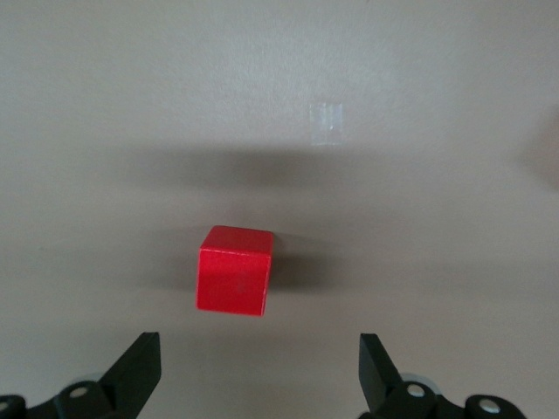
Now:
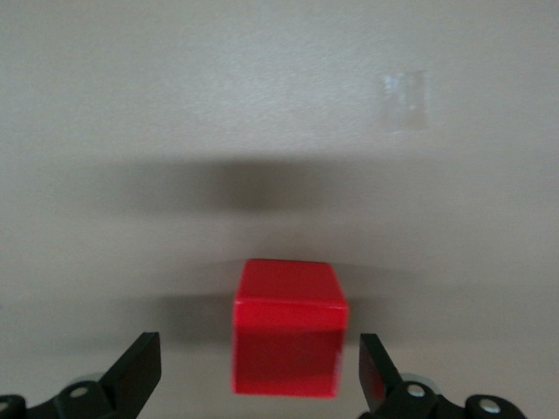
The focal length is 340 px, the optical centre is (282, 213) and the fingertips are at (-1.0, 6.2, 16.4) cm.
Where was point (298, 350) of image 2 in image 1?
[240, 283]
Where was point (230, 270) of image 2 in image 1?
[201, 232]
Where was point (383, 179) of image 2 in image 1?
[310, 174]
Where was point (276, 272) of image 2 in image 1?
[231, 234]
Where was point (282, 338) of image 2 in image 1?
[230, 275]
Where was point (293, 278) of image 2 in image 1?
[243, 238]
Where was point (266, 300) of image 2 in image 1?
[220, 249]
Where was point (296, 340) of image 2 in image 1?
[239, 276]
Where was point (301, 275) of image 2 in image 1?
[249, 237]
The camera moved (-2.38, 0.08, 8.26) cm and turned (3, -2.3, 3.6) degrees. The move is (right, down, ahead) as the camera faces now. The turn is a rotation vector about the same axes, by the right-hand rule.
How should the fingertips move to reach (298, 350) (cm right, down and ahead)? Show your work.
Match in image 1: (240, 283)
Lens distortion: small
With the camera's turn undone = (240, 283) rotated by (-3, 2.3, -3.6) degrees = (258, 304)
Shift in y = 304 - 350 = -46 px
Pixels from centre = 304 - 213 = 91 px
Depth = (focal length * move down - pixels from centre * move ahead) / shift = (340 * 0.08 - 91 * 8.26) / (-46) = (27.2 - 751.66) / (-46) = -724.46 / (-46) = 15.7 cm
Right of the camera = (x - centre x) * depth / focal length = (298 - 282) * 15.7 / 340 = 0.7 cm
Down from the camera = (y - centre y) * depth / focal length = (350 - 213) * 15.7 / 340 = 6.3 cm
Offset = (right, down, depth) - fingertips = (0.7, 6.3, 15.7) - (-1.0, 6.2, 16.4) = (1.7, 0.1, -0.7) cm
Would the fingertips close on that exact spot? yes
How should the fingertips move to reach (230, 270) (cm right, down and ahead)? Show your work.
Match in image 1: (201, 232)
Lens distortion: small
With the camera's turn undone = (201, 232) rotated by (-3, 2.3, -3.6) degrees = (217, 254)
Shift in y = 254 - 270 = -16 px
Pixels from centre = 254 - 213 = 41 px
Depth = (focal length * move down - pixels from centre * move ahead) / shift = (340 * 0.08 - 41 * 8.26) / (-16) = (27.2 - 338.66) / (-16) = -311.46 / (-16) = 19.5 cm
Right of the camera = (x - centre x) * depth / focal length = (230 - 282) * 19.5 / 340 = -3.0 cm
Down from the camera = (y - centre y) * depth / focal length = (270 - 213) * 19.5 / 340 = 3.3 cm
Offset = (right, down, depth) - fingertips = (-3.0, 3.3, 19.5) - (-1.0, 6.2, 16.4) = (-2.0, -2.9, 3.1) cm
Would the fingertips close on that exact spot? no
